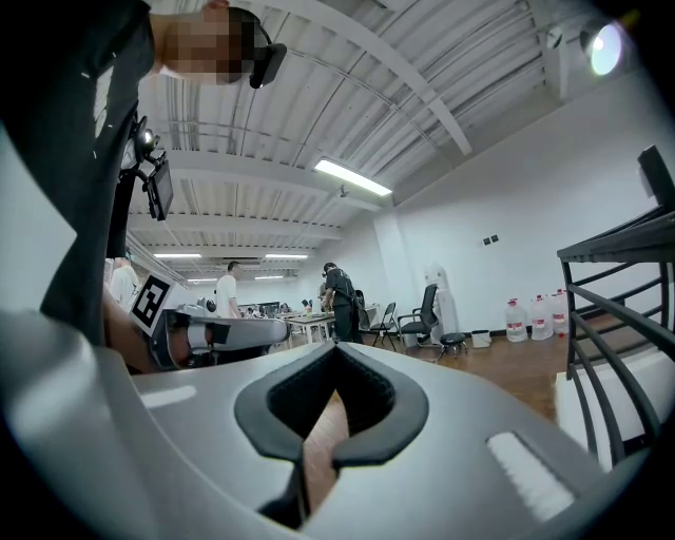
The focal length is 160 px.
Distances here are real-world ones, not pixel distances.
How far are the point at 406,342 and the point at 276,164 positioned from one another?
3.129m

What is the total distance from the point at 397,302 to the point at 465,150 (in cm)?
259.5

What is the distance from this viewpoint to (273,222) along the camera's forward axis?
3.149 meters

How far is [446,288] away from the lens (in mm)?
2079

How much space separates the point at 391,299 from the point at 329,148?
2.567 m

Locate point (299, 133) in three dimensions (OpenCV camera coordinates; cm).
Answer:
(-46.1, -159.4, 152.3)

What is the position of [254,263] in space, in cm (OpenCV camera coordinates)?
(-225.6, -15.1, 403.4)

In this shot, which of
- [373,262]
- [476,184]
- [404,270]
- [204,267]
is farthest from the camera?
[204,267]

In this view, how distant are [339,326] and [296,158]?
228.2 cm

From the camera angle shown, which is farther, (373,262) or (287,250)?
(287,250)

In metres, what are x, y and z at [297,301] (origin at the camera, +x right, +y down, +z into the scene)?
(-1.094, 0.883, 4.227)

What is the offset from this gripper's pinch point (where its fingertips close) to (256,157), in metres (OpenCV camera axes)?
(-1.054, -1.503, 1.600)

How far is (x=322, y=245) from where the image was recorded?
483.2 centimetres

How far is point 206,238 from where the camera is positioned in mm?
3176

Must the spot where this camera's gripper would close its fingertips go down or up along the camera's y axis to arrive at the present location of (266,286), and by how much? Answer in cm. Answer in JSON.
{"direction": "down", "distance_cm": 42.0}

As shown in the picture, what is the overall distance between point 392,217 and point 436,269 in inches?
46.71

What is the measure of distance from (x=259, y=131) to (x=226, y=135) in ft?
1.307

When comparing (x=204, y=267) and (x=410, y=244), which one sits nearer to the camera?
(x=410, y=244)

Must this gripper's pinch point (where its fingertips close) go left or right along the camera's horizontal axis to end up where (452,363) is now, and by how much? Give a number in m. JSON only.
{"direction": "right", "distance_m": 1.248}

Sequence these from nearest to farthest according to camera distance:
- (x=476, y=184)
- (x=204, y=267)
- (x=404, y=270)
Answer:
1. (x=476, y=184)
2. (x=404, y=270)
3. (x=204, y=267)

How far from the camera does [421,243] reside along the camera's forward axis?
2.453 meters

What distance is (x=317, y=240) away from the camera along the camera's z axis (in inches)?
180.24

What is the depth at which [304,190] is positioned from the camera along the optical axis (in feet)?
6.875

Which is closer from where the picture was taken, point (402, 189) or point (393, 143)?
point (393, 143)

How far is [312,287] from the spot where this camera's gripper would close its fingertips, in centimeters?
438.6

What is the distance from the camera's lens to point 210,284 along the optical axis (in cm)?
400.1

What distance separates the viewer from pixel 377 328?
244.6cm
